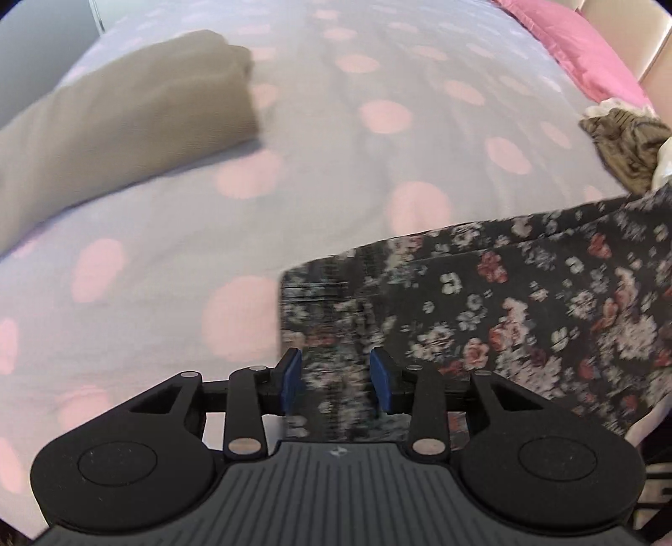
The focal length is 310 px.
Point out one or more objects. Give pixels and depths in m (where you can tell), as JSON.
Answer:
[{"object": "folded beige garment", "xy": [121, 122], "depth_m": 0.236}, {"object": "dark floral garment", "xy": [503, 302]}, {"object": "polka-dot bedspread", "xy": [336, 146], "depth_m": 0.310}]

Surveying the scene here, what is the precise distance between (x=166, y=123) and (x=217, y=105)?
53mm

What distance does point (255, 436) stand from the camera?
65mm

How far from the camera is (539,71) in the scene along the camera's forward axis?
49.2 centimetres

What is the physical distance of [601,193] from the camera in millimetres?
346

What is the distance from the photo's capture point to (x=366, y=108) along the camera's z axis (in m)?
0.36

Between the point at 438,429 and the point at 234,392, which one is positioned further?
the point at 234,392

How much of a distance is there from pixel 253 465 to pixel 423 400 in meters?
0.05

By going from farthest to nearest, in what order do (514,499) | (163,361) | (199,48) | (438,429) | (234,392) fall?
(199,48) > (163,361) > (234,392) > (438,429) > (514,499)

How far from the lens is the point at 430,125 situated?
353mm

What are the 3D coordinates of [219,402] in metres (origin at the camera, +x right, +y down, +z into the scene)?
(-0.039, 0.039, 0.094)

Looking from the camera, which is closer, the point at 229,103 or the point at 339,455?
the point at 339,455

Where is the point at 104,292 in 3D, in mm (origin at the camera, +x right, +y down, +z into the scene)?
(-208, 8, 227)

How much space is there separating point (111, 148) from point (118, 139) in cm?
1.2

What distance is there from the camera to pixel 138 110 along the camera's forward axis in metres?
0.24

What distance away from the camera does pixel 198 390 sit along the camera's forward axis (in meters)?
0.09

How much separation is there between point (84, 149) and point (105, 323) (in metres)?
0.19

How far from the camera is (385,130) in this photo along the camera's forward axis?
340 mm
